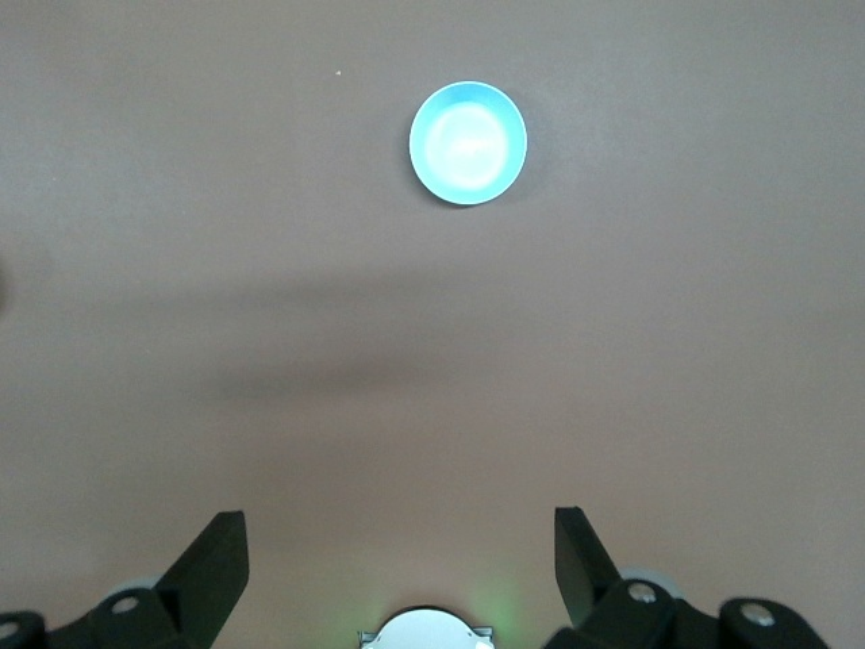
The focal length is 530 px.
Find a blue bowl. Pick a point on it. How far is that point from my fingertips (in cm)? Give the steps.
Where the fingertips would meet: at (401, 517), depth ≈ 16.4 cm
Blue bowl: at (466, 138), depth ≈ 56.5 cm
Ahead = object depth − fingertip depth = 56.5 − 16.4 = 40.1 cm
Right of the fingertips ≈ 4.4 cm
Down from the fingertips ≈ -26.3 cm
Distance = √(ahead² + right² + down²) = √(40.1² + 4.4² + (-26.3)²) = 48.2 cm
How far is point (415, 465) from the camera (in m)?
0.65
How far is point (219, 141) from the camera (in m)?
0.57
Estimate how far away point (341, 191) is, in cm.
58.1
